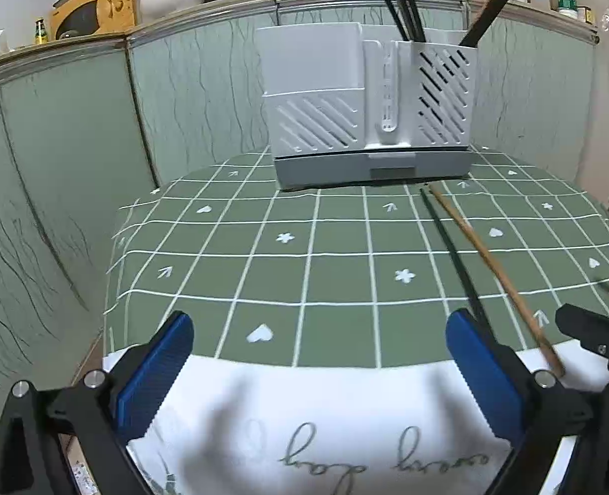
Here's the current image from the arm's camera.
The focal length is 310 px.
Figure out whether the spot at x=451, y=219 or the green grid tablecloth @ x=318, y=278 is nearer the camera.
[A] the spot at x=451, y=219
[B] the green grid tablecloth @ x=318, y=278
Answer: [B] the green grid tablecloth @ x=318, y=278
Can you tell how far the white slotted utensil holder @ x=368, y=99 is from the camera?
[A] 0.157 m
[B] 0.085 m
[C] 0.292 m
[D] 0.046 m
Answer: [C] 0.292 m
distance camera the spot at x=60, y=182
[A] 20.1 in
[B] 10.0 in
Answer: [A] 20.1 in
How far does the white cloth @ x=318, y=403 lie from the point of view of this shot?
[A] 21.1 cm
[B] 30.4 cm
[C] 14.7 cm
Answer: [C] 14.7 cm
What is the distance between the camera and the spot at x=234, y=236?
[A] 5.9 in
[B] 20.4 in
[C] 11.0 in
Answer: [C] 11.0 in
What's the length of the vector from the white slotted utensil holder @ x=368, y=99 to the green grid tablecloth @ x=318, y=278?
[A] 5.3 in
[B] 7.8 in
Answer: [B] 7.8 in
